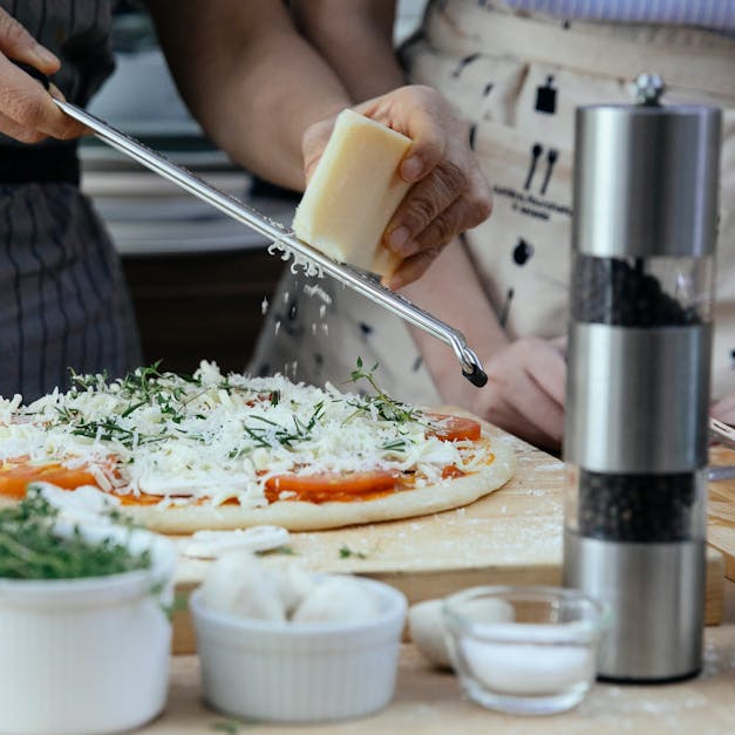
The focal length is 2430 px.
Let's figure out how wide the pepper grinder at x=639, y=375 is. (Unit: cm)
I'd put it at 5.0 centimetres.
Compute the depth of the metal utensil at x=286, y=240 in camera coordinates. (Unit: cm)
Its depth is about 114.2 centimetres.
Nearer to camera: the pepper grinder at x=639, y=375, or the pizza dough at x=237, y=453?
The pepper grinder sits closer.
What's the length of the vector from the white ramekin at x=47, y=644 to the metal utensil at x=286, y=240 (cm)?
The distance is about 35.8 centimetres.
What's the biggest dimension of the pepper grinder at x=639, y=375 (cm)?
21.8 centimetres, roughly.
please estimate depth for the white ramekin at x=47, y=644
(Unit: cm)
I'd say 83.0 centimetres.
